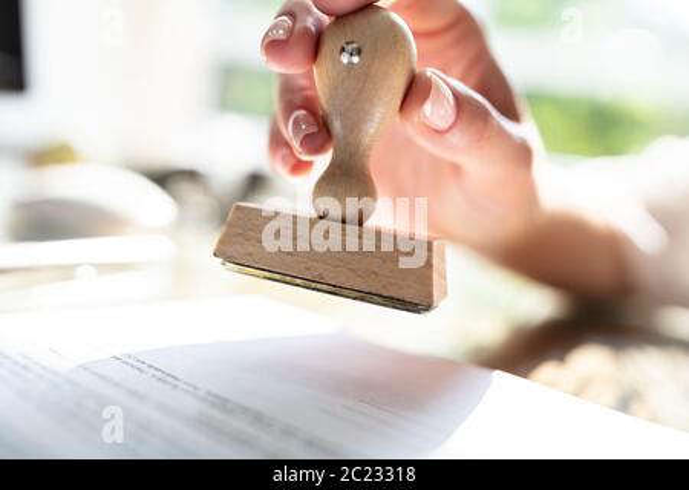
With the gripper opened to 14 mm, will the wooden stamp handle at (359,103) fit between the fingers?
No
Estimate the actual length of the wooden stamp handle at (359,103).
65 mm
What distance is the wooden stamp handle at (359,103) from the camera at?
324 mm
